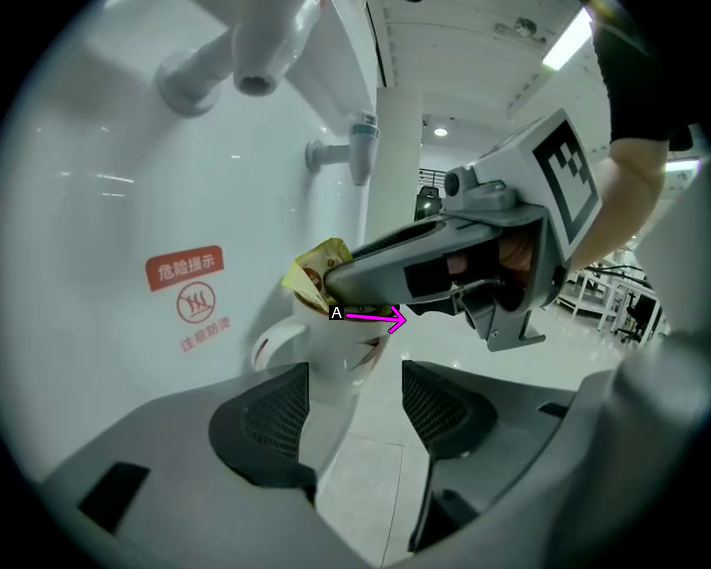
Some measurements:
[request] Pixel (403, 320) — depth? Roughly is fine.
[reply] 52 in
